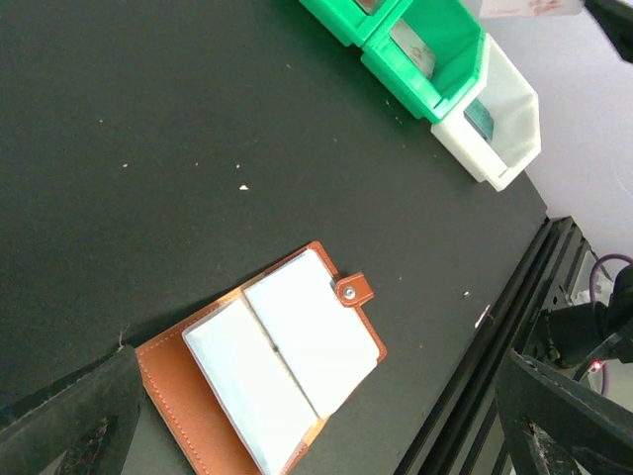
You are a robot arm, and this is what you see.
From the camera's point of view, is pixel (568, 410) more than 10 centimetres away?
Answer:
no
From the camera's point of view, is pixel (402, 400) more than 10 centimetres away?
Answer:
yes
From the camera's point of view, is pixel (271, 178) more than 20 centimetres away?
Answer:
yes
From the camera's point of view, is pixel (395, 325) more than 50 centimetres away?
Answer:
no
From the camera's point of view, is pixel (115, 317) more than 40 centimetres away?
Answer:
no
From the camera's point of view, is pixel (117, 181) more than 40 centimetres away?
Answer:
no
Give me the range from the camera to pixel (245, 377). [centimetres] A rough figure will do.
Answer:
roughly 22 centimetres
